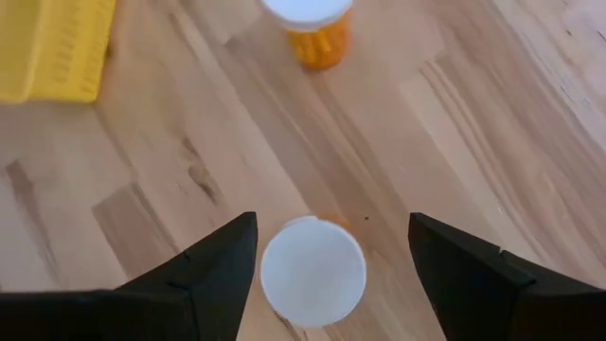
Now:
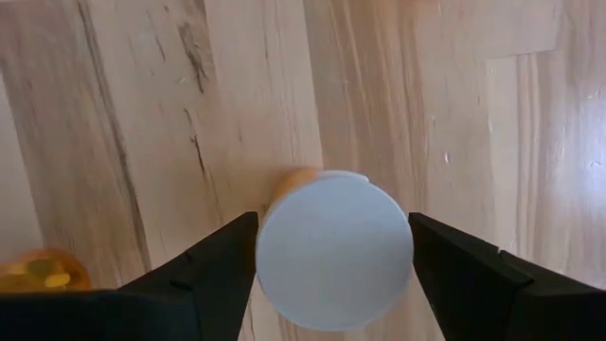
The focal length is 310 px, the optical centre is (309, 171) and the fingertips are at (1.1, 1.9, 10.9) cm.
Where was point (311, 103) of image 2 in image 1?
[285, 176]
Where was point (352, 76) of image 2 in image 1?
[304, 145]
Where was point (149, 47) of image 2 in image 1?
[175, 191]
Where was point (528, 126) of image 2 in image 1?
[460, 114]
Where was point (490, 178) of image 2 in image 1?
[449, 168]
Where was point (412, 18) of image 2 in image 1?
[326, 86]
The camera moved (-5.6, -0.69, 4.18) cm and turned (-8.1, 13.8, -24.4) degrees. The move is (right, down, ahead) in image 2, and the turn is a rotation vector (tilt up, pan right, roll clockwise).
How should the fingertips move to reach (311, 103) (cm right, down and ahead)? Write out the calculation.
Same point in image 1: (285, 176)
Lens distortion: small
Corrected for the turn = (285, 176) rotated by (8.1, -13.8, 24.4) degrees = (218, 105)
Parallax in x = 218 − 311 = -93 px
Pixels from centre = 218 − 309 = -91 px
Depth = (focal length × move right − pixels from centre × move ahead) ÷ parallax = (310 × (-5.6) − (-91) × 4.18) ÷ (-93) = (-1736 − (-380.38)) ÷ (-93) = -1355.62 ÷ (-93) = 14.6 cm
Right of the camera = (x − centre x) × depth ÷ focal length = (311 − 309) × 14.6 ÷ 310 = 0.1 cm
Down from the camera = (y − centre y) × depth ÷ focal length = (103 − 171) × 14.6 ÷ 310 = -3.2 cm
From the fingertips = (right, down, depth) − fingertips = (0.1, -3.2, 14.6) − (1.1, 1.9, 10.9) = (-1.0, -5.1, 3.7) cm
Would closing now pinch that exact spot? no
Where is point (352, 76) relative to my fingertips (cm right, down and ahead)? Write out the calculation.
Same point in image 1: (304, 145)
Lens distortion: small
Corrected for the turn = (304, 145) rotated by (8.1, -13.8, 24.4) degrees = (250, 84)
Parallax in x = 250 − 352 = -102 px
Pixels from centre = 250 − 309 = -59 px
Depth = (focal length × move right − pixels from centre × move ahead) ÷ parallax = (310 × (-5.6) − (-59) × 4.18) ÷ (-102) = (-1736 − (-246.62)) ÷ (-102) = -1489.38 ÷ (-102) = 14.6 cm
Right of the camera = (x − centre x) × depth ÷ focal length = (352 − 309) × 14.6 ÷ 310 = 2.0 cm
Down from the camera = (y − centre y) × depth ÷ focal length = (76 − 171) × 14.6 ÷ 310 = -4.5 cm
From the fingertips = (right, down, depth) − fingertips = (2.0, -4.5, 14.6) − (1.1, 1.9, 10.9) = (0.9, -6.4, 3.7) cm
Would closing now pinch that exact spot? no
